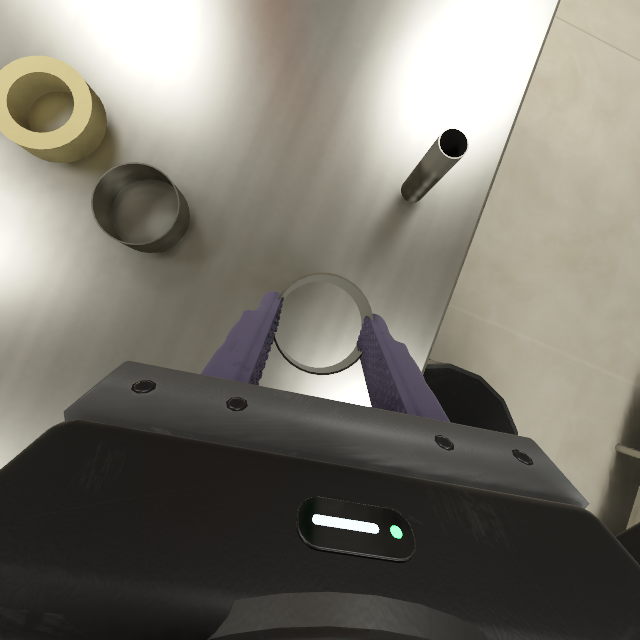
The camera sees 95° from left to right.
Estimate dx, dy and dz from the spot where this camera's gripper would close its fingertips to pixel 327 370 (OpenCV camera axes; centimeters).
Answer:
(0.4, 3.1, -0.8)

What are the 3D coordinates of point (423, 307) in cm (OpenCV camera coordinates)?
(10.3, -1.2, 28.9)

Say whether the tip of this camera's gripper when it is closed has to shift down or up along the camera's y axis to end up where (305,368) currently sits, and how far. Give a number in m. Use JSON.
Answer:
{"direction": "down", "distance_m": 0.029}

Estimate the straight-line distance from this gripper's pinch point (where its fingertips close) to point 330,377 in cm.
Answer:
10.7

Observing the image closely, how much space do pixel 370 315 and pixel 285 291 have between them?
52 mm

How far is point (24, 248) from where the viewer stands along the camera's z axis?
0.840ft

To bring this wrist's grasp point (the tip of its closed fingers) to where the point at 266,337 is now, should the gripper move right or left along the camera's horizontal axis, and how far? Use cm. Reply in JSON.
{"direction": "left", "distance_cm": 2.4}

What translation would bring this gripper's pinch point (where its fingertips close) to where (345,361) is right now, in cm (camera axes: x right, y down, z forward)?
(1.5, 2.6, 0.0)

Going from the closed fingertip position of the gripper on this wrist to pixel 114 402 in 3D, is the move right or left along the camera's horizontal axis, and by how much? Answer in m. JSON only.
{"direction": "left", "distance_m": 0.042}

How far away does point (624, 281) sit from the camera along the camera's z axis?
4.329 feet

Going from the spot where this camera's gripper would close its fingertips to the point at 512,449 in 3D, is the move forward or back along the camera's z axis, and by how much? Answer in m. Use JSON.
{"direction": "back", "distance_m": 0.111}

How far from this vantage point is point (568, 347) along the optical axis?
50.50 inches

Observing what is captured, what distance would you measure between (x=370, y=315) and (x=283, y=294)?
0.173ft

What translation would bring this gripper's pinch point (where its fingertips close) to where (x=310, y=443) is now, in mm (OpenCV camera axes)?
(-3, 26, -125)

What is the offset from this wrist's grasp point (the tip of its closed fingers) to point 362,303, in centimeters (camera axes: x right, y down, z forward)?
(2.6, -1.0, -0.4)

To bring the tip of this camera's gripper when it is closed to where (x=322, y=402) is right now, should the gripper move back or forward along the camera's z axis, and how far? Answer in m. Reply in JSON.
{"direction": "back", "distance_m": 0.112}

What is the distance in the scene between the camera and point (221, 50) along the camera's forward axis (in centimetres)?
27.8

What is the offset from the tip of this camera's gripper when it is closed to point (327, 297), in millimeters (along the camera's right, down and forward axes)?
(6, -22, 94)

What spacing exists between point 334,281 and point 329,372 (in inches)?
2.28

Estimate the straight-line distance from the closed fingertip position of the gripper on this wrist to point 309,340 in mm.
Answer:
94
